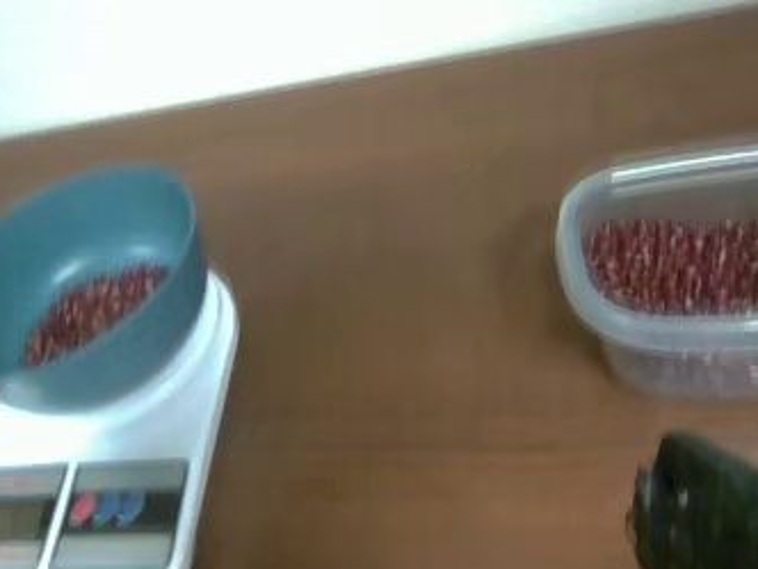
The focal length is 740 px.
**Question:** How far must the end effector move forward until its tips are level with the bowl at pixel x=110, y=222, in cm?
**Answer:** 37.5

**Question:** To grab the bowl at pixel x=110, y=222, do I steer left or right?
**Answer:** left

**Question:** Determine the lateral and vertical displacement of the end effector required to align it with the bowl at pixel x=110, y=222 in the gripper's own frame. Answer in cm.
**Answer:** left: 13.1; down: 15.7

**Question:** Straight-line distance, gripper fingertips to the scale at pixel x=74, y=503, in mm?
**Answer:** 349

